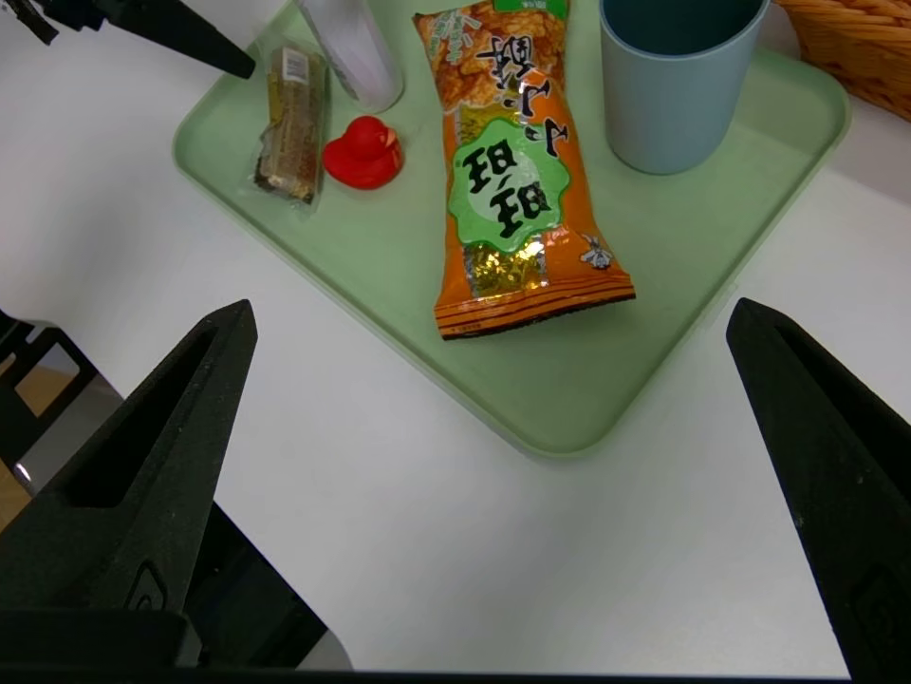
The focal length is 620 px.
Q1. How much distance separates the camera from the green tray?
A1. I'd say 34.2 cm.

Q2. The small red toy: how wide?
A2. About 4.7 cm, judging by the image.

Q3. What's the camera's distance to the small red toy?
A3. About 38.4 cm from the camera.

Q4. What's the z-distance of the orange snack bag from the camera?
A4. 32.9 cm.

